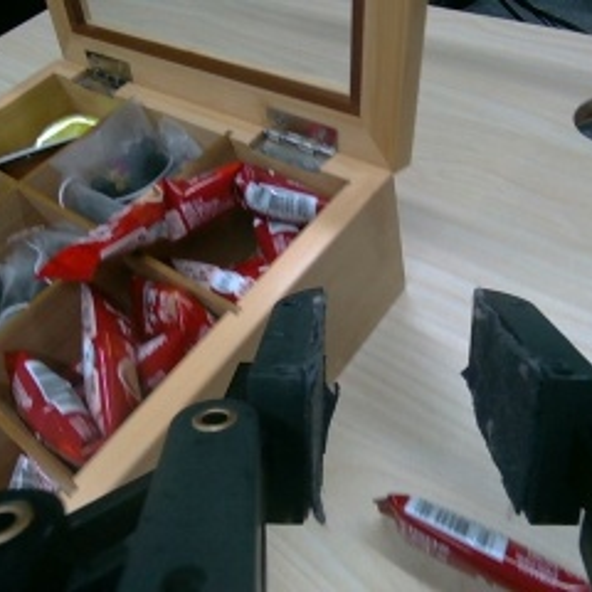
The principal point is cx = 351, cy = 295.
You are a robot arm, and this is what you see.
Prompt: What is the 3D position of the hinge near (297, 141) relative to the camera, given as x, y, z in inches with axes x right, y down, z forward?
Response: (-0.9, -2.5, 8.9)

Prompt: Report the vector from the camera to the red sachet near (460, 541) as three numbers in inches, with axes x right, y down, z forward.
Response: (1.4, 3.1, 6.8)

